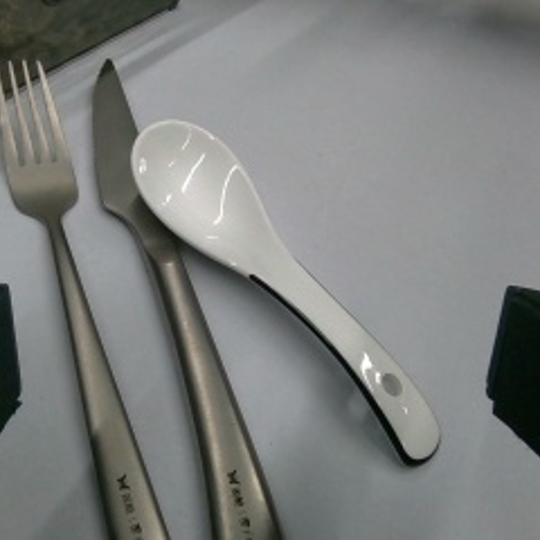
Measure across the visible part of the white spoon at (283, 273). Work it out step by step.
Actual size ≈ 13.2 cm
Opposite edges: (142, 132), (438, 428)
Apparent size = √((438 − 142)² + (428 − 132)²) = 419 px
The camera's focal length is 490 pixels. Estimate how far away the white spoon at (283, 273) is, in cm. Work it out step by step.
Distance = focal length × actual size ÷ apparent size = 490 × 13.2 ÷ 419 = 15.4 cm
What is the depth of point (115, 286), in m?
0.157
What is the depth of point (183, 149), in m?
0.174
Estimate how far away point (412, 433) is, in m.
0.131
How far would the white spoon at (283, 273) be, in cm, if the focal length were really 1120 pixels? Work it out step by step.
Distance = focal length × actual size ÷ apparent size = 1120 × 13.2 ÷ 419 = 35.3 cm
